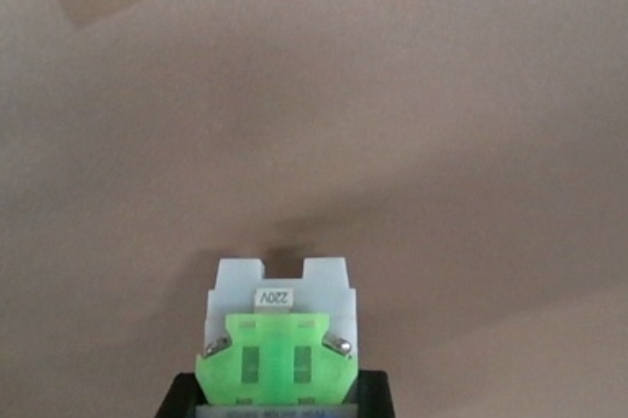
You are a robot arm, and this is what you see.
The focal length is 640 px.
[request] Does a 9 mm opening suffice to grasp the green connector seen at (277, 361) across its width? Return a boolean.
[reply] false
[request] Where along the depth axis is the green connector seen at (277, 361), counting from the camera (millimeters)? Roughly is fine.
[reply] roughly 146 mm
[request] Tell me the actual length of the green connector seen at (277, 361). Report lengths in millimeters. Roughly is fine.
[reply] roughly 36 mm
